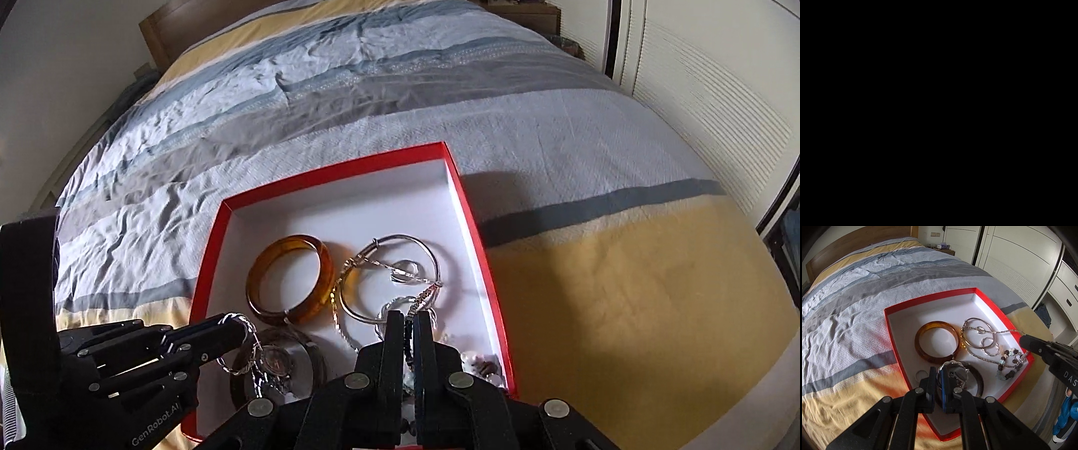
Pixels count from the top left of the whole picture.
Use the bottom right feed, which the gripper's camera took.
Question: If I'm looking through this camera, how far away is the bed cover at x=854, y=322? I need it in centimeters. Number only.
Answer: 17.6

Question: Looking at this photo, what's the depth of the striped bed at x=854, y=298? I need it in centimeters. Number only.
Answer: 22.0

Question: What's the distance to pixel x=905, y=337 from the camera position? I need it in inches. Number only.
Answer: 6.7

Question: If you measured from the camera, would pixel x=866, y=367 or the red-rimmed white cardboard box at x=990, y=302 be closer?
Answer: pixel x=866, y=367

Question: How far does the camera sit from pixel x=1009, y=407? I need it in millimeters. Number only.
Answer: 117

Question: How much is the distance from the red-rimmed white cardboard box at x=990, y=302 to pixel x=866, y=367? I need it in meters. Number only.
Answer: 0.261

